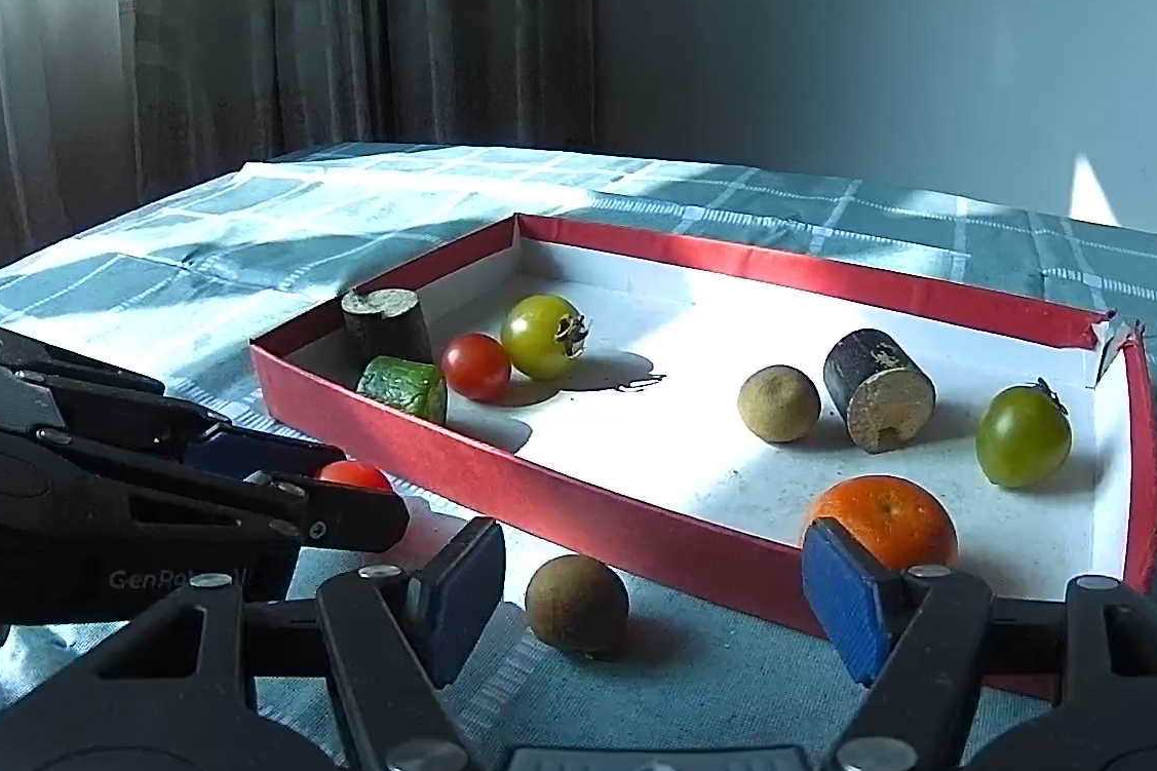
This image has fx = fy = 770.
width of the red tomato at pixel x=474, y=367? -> Looks like 2.9 cm.
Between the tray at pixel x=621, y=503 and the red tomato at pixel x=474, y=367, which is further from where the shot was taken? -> I think the red tomato.
